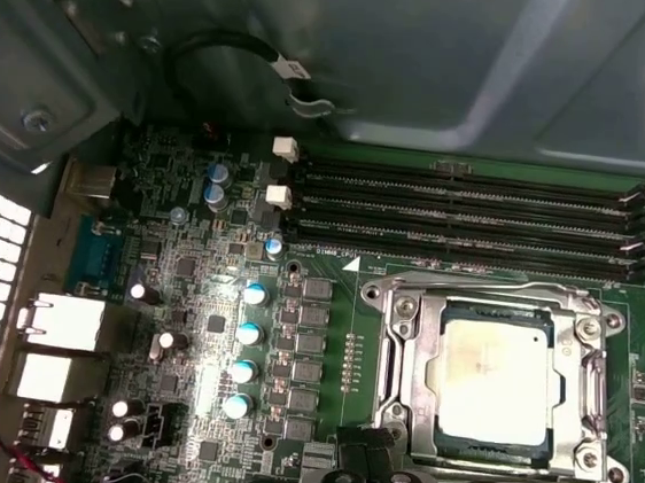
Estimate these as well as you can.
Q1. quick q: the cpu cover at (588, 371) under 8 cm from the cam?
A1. no

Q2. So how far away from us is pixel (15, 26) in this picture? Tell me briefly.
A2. Measured from the camera, pixel (15, 26) is 10 cm away.

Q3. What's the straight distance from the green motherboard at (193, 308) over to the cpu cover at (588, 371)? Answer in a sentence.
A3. The segment joining the green motherboard at (193, 308) and the cpu cover at (588, 371) has a length of 15 cm.

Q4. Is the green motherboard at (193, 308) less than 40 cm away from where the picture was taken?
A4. yes

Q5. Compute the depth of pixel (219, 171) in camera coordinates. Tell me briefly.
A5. The z-distance from the camera to pixel (219, 171) is 18 cm.

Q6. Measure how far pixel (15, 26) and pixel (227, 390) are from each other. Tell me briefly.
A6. Straight-line distance, pixel (15, 26) to pixel (227, 390): 13 cm.

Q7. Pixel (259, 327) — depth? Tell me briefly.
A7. Pixel (259, 327) lies at roughly 17 cm from the camera.

